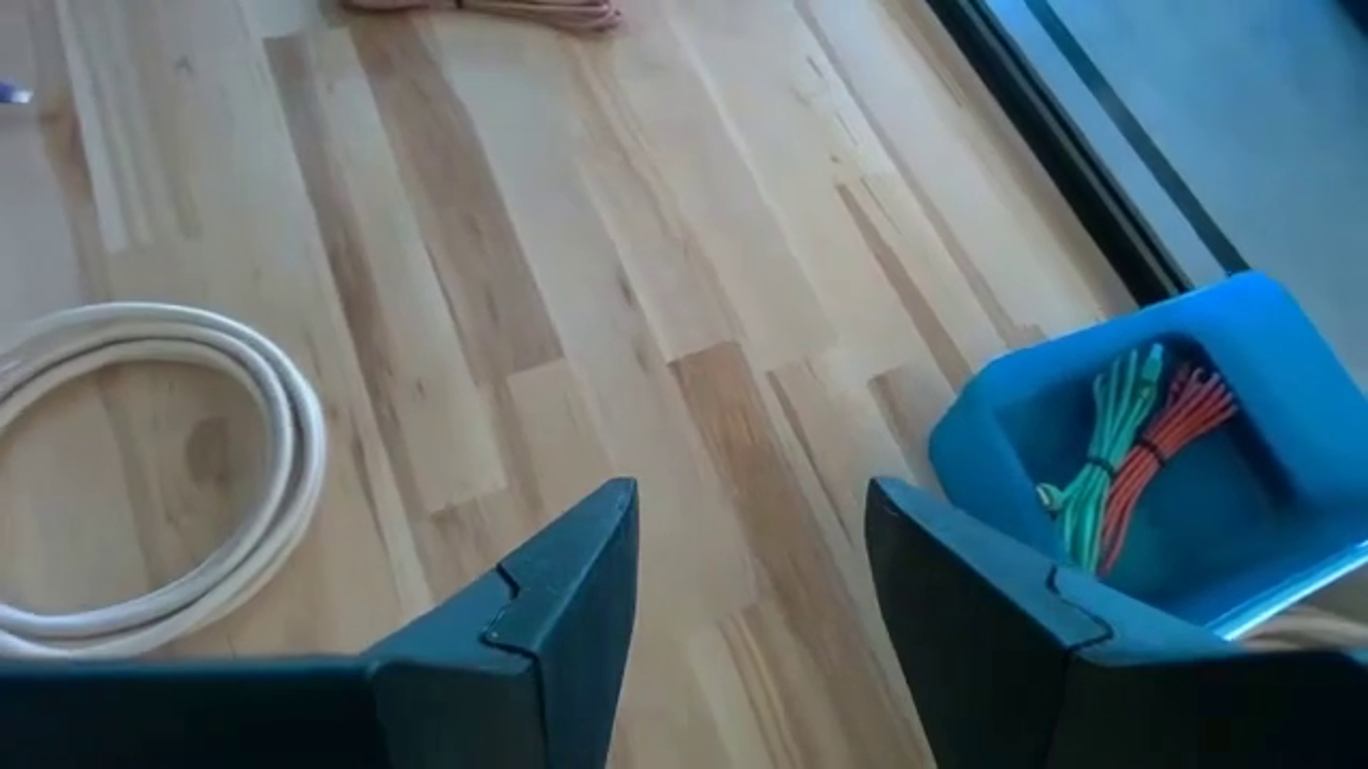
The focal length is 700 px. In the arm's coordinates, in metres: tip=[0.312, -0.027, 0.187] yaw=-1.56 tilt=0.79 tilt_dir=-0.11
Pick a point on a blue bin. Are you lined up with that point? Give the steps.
Blue bin: at (1251, 513)
Spot straight below the gripper: (666, 629)
Error right in the image ≈ 0.303 m
Error up in the image ≈ 0.060 m
Image right, in the arm's axes = (cos(yaw), sin(yaw)) = (cos(-1.56), sin(-1.56)) = (0.011, -1.000)
Image up, in the arm's axes = (-sin(yaw), cos(yaw)) = (1.000, 0.011)
Move = error right × image right + error up × image up = 0.303 × (0.011, -1.000) + 0.060 × (1.000, 0.011) = (0.063, -0.302) m
Goal = tip + move = (0.312, -0.027) + (0.063, -0.302) = (0.375, -0.329) m
Length of the move = √(0.063² + (-0.302)²) = 0.309 m
Lined up (within 0.02 m)? 0.309 ≥ 0.02, so no
